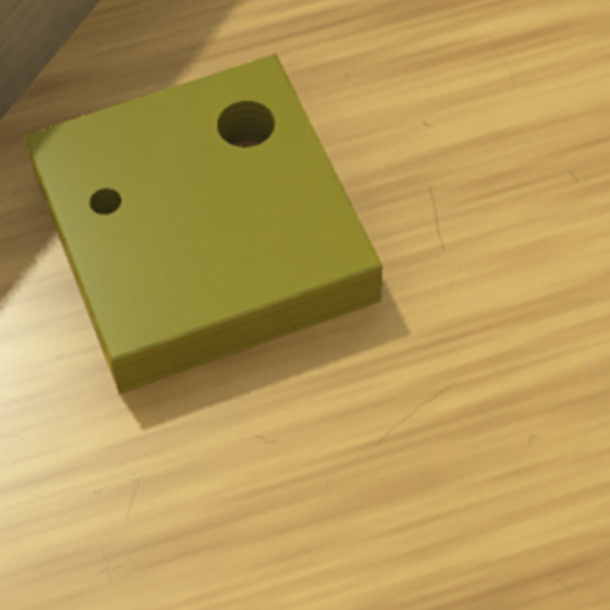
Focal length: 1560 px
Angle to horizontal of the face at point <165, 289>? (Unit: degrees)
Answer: approx. 0 degrees
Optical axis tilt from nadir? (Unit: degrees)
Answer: approx. 31 degrees
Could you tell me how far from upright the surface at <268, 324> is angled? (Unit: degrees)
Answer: approx. 0 degrees
